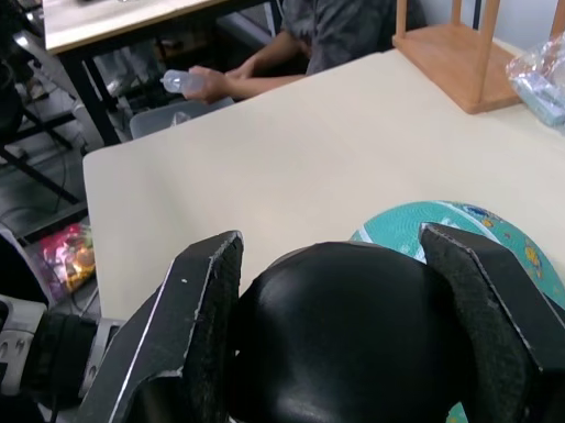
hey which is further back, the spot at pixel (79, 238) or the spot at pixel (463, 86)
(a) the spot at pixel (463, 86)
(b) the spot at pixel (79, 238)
b
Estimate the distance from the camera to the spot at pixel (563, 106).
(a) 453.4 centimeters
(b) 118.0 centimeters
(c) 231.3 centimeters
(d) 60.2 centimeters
d
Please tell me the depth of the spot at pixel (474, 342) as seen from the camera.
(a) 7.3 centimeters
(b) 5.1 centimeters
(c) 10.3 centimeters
a
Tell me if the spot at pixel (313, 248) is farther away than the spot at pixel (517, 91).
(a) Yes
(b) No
b
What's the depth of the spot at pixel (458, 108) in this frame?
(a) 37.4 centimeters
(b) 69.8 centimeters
b
